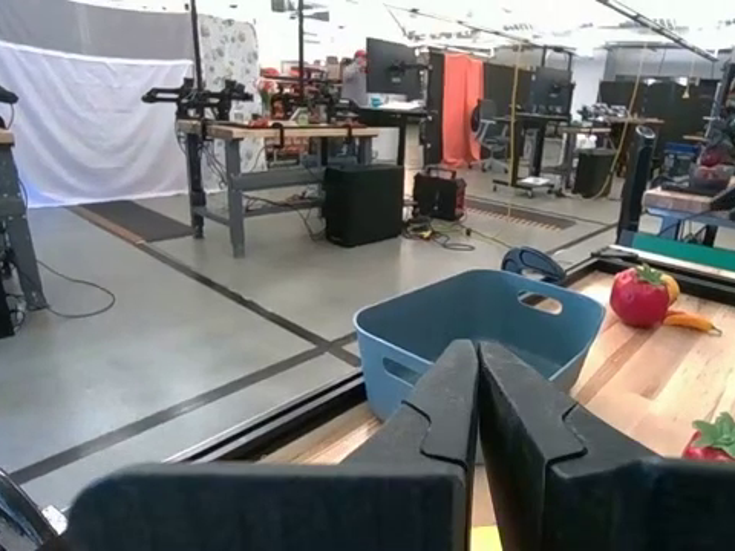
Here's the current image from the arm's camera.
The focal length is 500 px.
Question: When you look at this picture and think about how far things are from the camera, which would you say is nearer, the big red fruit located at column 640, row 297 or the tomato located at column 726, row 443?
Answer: The tomato.

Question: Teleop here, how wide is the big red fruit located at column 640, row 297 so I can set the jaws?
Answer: 65 mm.

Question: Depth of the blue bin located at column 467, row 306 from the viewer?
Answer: 506 mm.

